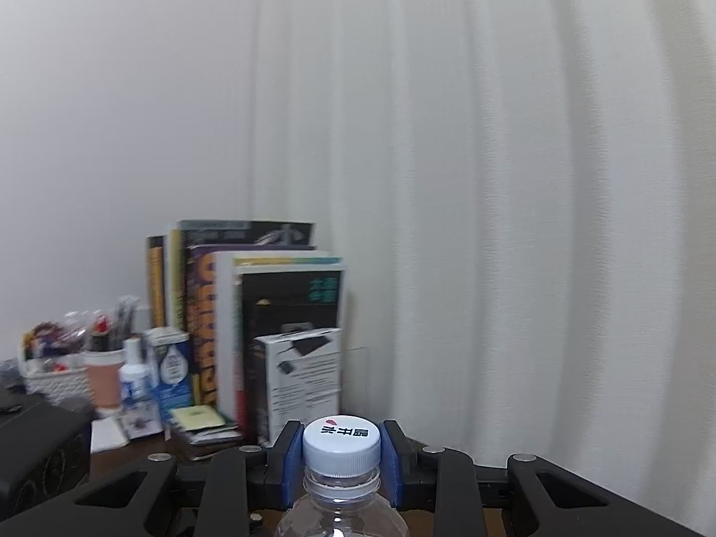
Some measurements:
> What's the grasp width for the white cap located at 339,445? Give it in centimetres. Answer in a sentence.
The physical width of the white cap located at 339,445 comes out to 2 centimetres.
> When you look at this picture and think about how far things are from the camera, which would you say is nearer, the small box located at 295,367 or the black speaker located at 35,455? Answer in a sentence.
Of the small box located at 295,367 and the black speaker located at 35,455, the one in front from the camera's view is the black speaker.
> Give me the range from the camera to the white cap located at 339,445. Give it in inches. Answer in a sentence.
From where the picture was taken, the white cap located at 339,445 is about 5 inches away.
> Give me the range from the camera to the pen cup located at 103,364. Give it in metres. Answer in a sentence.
The z-distance from the camera to the pen cup located at 103,364 is 0.56 metres.
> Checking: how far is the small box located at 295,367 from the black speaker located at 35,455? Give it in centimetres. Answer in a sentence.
In the real scene, the small box located at 295,367 and the black speaker located at 35,455 are separated by 37 centimetres, point to point.
